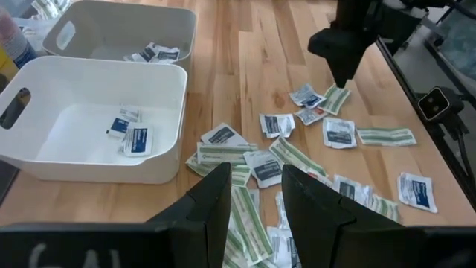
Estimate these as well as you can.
Operator: What's the planar correction from the current tool axis to the dark blue label at (419, 185)?
Robot: 0.241 metres right / 0.124 metres down
Operator: Right or left: which way to slide the gripper toward the green-and-white strip at (336, 94)?
Robot: right
Operator: Along the approach vector, what's the offset from the TCP to the green-and-white strip at (336, 94)?
Robot: about 0.328 metres
Operator: Does the TCP fall short of the dark blue label at (419, 185) after 0.1 metres along its heading? Answer yes or no.
Robot: yes
